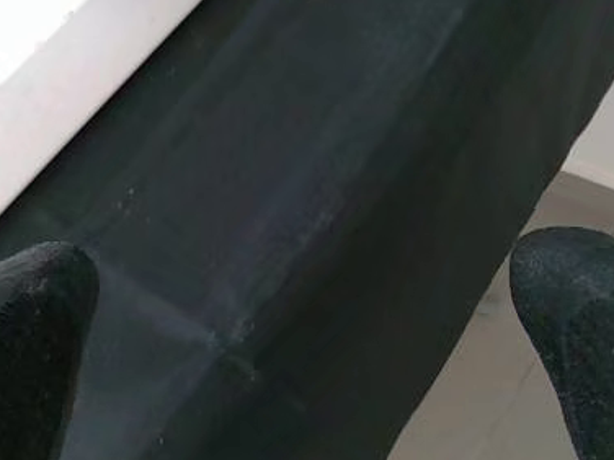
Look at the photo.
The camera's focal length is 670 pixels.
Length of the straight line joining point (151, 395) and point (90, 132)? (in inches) They're about 4.3 inches apart.
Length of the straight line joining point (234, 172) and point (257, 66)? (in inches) They're about 1.8 inches apart.
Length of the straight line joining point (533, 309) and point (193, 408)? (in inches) They're about 5.3 inches apart.
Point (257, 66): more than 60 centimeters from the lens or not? no
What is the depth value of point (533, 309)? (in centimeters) Close to 9.7 centimeters.
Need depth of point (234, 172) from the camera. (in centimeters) Its depth is about 23.0 centimeters.
